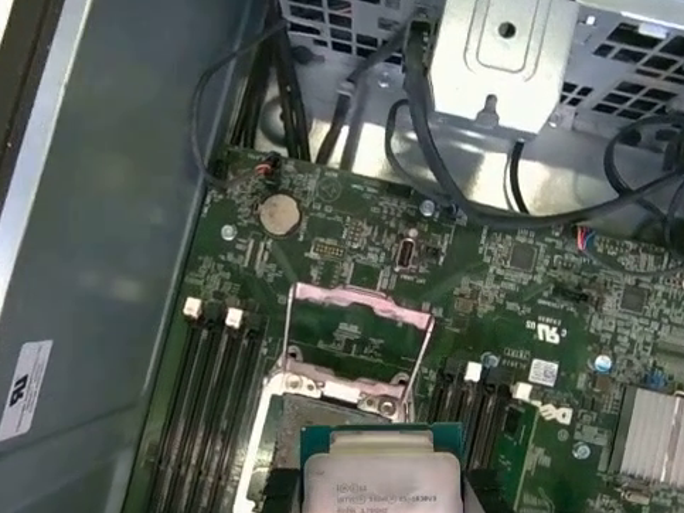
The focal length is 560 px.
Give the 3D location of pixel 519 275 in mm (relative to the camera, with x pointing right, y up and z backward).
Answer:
(88, -10, -278)

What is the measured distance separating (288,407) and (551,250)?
0.152 m

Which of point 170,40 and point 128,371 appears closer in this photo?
point 170,40

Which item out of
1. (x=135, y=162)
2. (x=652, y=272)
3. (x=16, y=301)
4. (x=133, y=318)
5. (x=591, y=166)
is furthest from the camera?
(x=591, y=166)

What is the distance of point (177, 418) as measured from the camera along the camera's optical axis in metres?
0.275

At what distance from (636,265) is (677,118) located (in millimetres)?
73

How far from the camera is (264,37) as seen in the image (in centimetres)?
27.9

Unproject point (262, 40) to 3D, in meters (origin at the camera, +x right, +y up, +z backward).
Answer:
(-0.039, 0.106, -0.278)

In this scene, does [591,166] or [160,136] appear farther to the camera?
[591,166]

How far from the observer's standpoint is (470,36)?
0.206m

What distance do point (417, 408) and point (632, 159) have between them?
0.572 feet

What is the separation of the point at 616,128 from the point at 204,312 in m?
0.237

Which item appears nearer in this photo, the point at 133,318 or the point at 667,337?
the point at 133,318

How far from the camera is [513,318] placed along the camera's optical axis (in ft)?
0.906

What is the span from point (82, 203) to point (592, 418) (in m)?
0.243

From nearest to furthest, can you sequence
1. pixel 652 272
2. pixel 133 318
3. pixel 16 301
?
1. pixel 16 301
2. pixel 133 318
3. pixel 652 272

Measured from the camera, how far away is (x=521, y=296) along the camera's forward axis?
27.7 cm

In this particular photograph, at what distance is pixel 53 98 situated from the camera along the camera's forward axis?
139 mm

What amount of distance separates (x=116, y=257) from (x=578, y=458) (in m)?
0.229

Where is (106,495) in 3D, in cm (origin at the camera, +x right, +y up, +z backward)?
(-11.1, -11.3, -26.3)

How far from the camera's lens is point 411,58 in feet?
0.722

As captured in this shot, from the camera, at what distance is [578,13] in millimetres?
214

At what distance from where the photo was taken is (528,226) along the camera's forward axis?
27.1 centimetres
